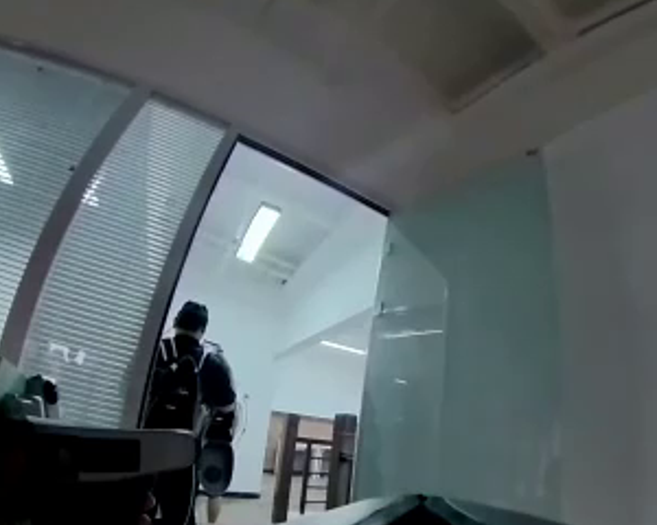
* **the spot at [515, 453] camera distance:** 0.78m
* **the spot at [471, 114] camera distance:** 2.40m
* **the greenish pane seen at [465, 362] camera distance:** 1.09m
